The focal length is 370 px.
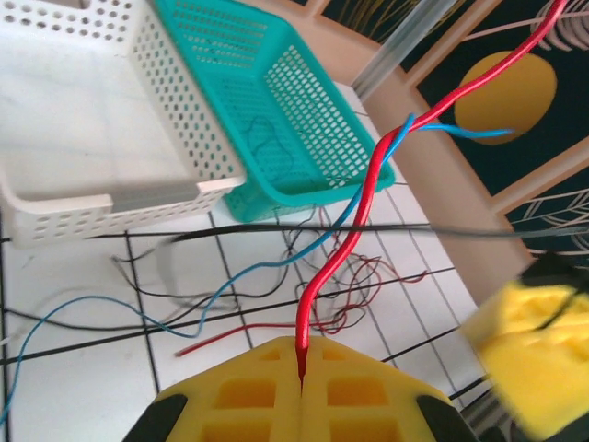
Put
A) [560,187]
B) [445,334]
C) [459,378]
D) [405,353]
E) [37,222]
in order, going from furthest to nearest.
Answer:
[560,187] > [445,334] > [459,378] > [405,353] > [37,222]

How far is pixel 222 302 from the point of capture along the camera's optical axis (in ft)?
1.255

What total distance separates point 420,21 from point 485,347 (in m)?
0.848

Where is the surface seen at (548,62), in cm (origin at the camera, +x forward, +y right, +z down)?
(64.2, 45.5, -28.7)

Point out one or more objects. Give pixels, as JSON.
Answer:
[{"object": "blue cable", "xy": [277, 262]}, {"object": "red cable", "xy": [363, 197]}]

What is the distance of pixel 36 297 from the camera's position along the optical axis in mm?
290

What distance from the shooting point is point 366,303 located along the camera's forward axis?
504 millimetres

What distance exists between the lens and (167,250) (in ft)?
1.244

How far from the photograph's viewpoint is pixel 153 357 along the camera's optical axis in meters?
0.316

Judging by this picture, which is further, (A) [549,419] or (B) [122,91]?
(B) [122,91]

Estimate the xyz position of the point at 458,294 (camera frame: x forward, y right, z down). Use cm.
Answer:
(66.6, 30.5, 13.1)

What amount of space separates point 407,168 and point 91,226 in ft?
2.315

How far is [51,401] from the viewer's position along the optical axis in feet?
0.857

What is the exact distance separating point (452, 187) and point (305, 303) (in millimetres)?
773

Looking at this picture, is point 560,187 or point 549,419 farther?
point 560,187

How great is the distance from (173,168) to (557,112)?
2.145 feet

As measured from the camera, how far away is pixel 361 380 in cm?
7.2

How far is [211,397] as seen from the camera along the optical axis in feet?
0.211
